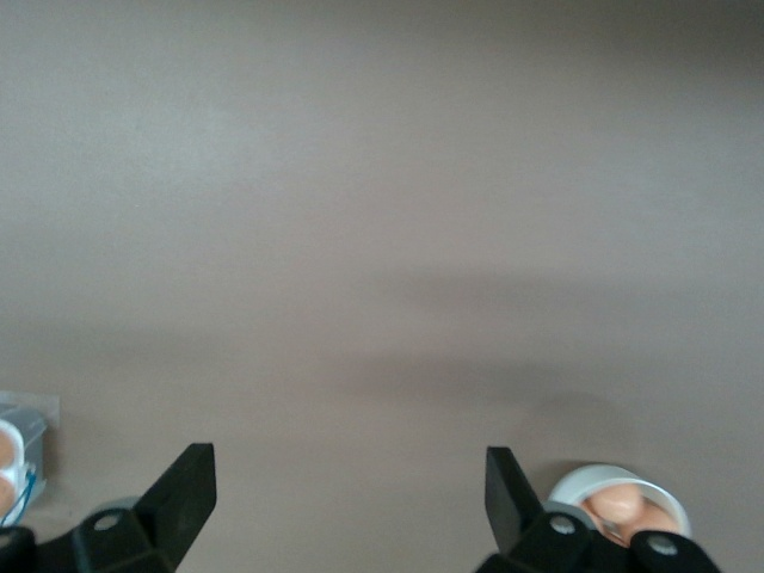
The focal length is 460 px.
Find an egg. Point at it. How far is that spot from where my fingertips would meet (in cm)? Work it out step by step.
Where the fingertips would meet: at (354, 456), depth ≈ 16.4 cm
Egg: at (618, 504), depth ≈ 39.8 cm
Ahead = object depth - fingertip depth = 39.8 - 16.4 = 23.4 cm
Right of the fingertips ≈ 21.4 cm
Down from the fingertips ≈ 12.8 cm
Straight-line distance = sqrt(ahead^2 + right^2 + down^2) = sqrt(23.4^2 + 21.4^2 + 12.8^2) = 34.2 cm
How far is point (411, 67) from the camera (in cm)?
37.9
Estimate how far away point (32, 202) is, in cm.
39.2
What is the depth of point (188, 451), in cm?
14.1
